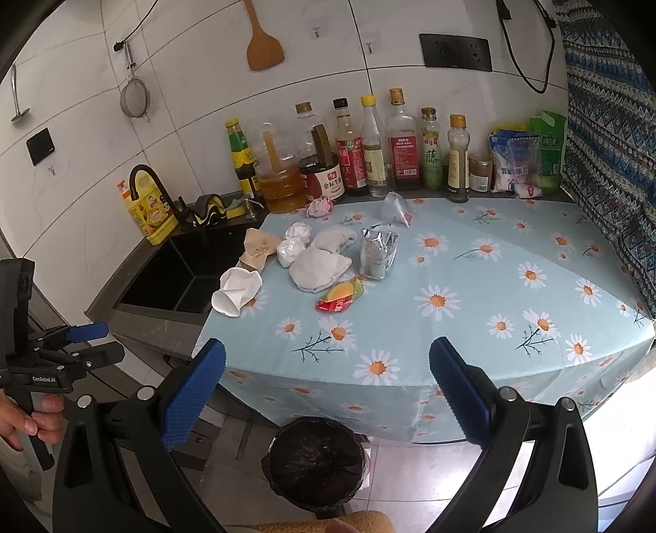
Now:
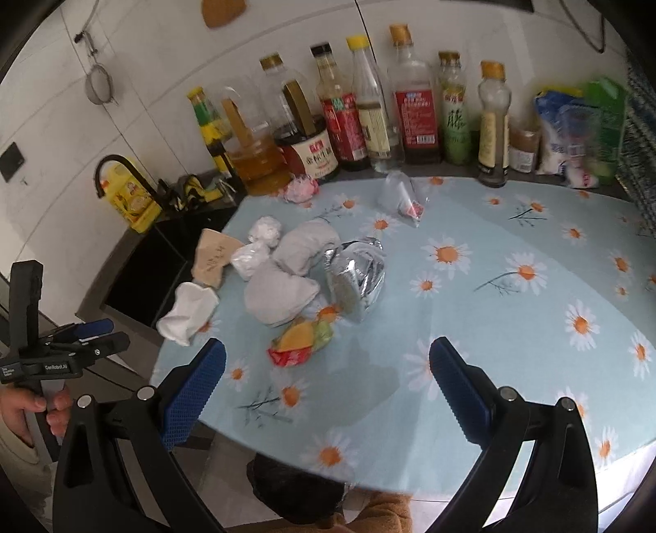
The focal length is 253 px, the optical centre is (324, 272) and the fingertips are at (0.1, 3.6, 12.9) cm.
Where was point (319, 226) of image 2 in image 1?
[341, 227]
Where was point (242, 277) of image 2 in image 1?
[283, 264]
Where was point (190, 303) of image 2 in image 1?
[242, 280]
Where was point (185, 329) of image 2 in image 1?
[240, 298]
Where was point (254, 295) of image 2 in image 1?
[302, 268]
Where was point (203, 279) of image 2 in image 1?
[252, 263]
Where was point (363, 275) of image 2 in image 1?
[385, 245]
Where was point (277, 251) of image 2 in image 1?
[315, 242]
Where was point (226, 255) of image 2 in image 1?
[270, 247]
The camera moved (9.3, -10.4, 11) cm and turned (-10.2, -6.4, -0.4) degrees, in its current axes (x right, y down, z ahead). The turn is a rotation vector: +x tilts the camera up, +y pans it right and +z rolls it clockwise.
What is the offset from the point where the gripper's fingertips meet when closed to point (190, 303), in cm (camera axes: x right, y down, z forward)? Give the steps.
Match in image 1: (242, 280)
Lens distortion: too large to triangulate
Estimated depth: about 31.3 cm
Right of the camera: about -18.7 cm
Down from the camera: about 4.4 cm
Offset = (right, down, depth) - fingertips = (-18.7, 4.4, 31.3) - (0.1, 3.6, 12.9) = (-18.8, 0.8, 18.4) cm
Between the fingers? no
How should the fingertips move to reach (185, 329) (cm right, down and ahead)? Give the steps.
Match in image 1: (240, 298)
Lens distortion: too large to triangulate
Estimated depth: about 28.9 cm
Right of the camera: about -18.3 cm
Down from the camera: about 7.5 cm
Offset = (right, down, depth) - fingertips = (-18.3, 7.5, 28.9) - (0.1, 3.6, 12.9) = (-18.4, 3.9, 16.0) cm
Between the fingers? no
